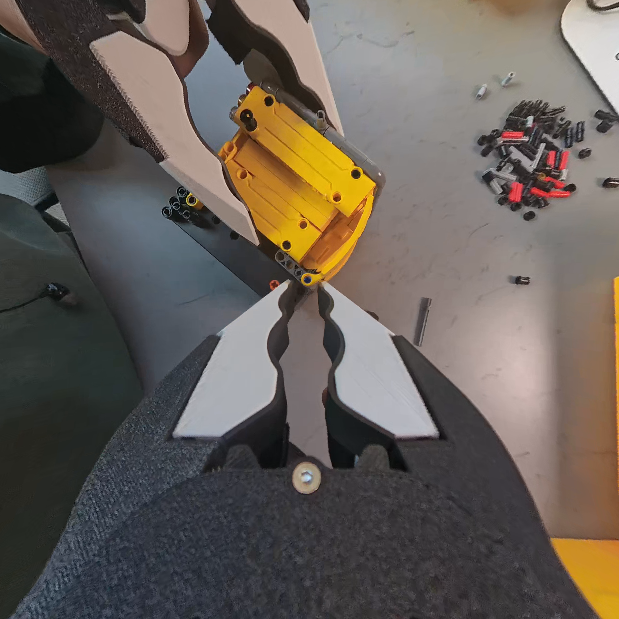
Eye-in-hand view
Query: How far into the scene is the point at (382,309), counting from the camera?
A) 15.3cm
B) 23.5cm
Result: B
Query: does the point at (106,309) sit closer to the lens than the point at (253,260) does
A) Yes
B) No
Result: B
Query: From where this photo was taken, how far away is the point at (537,319)?
A) 22.6cm
B) 9.0cm
C) 35.9cm
D) 14.2cm
Result: A
Query: Which one is less deep in the scene, the point at (554,556) or the point at (618,605)?
A) the point at (554,556)
B) the point at (618,605)
Result: A
Query: Does the point at (491,298) fall at a range of less than 44cm from the camera?
A) No
B) Yes
Result: B
Query: need distance the point at (537,319) to the point at (618,605)
A) 12.9cm
B) 18.5cm
Result: B
